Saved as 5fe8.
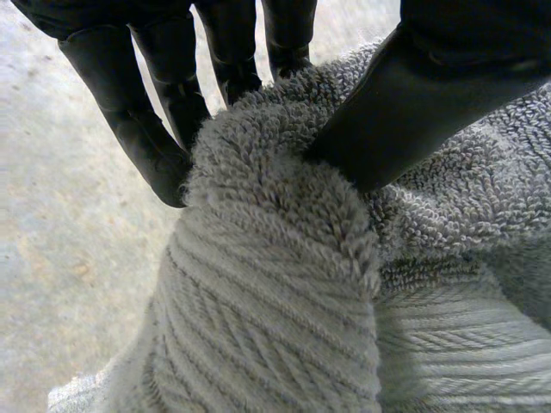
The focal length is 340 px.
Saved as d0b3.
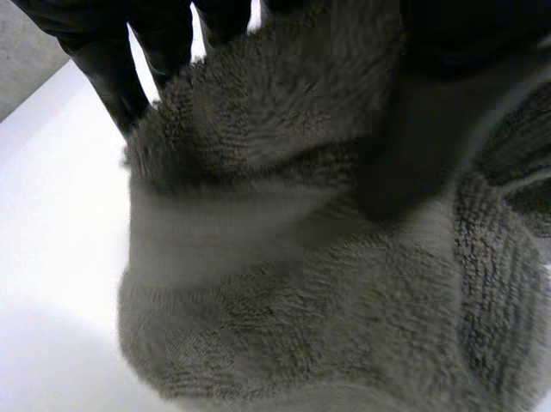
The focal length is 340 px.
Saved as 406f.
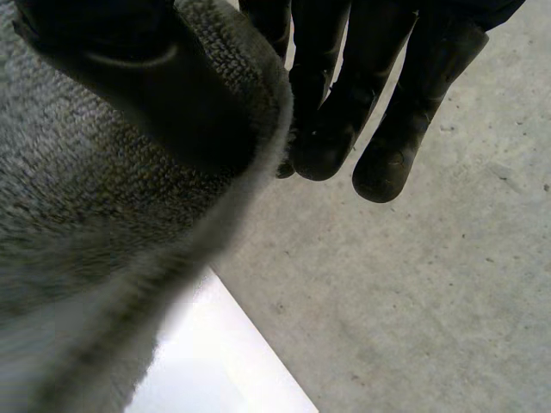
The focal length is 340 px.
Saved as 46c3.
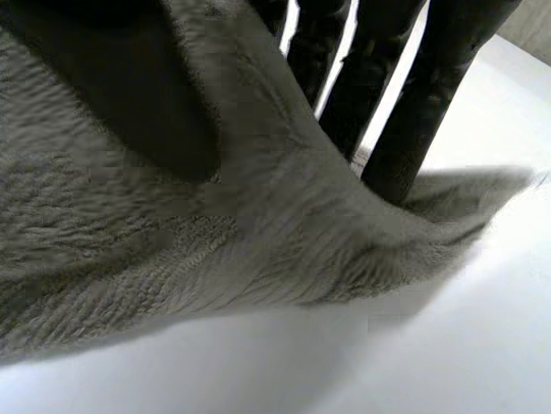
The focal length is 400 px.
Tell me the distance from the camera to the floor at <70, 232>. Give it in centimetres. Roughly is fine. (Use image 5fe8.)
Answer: 60
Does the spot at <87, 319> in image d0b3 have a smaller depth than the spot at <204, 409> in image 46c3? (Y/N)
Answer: N
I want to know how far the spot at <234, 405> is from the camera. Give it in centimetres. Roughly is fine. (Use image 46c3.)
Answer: 12
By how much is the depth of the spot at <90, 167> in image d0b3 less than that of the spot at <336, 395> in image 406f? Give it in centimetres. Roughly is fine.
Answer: 36
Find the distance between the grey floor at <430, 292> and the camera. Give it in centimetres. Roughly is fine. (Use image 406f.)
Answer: 63
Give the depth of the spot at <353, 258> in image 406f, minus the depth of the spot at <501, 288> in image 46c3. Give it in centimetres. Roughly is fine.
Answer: 50
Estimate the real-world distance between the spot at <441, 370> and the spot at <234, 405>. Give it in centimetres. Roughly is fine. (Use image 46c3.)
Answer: 8
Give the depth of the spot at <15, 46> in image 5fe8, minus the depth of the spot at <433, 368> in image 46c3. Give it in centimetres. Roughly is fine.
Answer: 46
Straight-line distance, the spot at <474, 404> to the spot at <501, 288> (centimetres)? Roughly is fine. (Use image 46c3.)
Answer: 6
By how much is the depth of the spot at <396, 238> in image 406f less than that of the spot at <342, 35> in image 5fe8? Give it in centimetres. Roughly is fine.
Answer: 27
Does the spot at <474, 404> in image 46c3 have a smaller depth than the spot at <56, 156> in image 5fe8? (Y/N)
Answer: Y
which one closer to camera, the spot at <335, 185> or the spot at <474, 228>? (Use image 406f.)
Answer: spot at <474, 228>
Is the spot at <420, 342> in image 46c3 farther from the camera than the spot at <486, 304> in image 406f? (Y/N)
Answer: N
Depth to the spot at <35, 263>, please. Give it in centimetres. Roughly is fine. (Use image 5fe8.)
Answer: 57
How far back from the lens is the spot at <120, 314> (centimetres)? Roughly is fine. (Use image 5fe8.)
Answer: 62
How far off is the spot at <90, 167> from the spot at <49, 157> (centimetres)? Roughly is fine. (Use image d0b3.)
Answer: 9
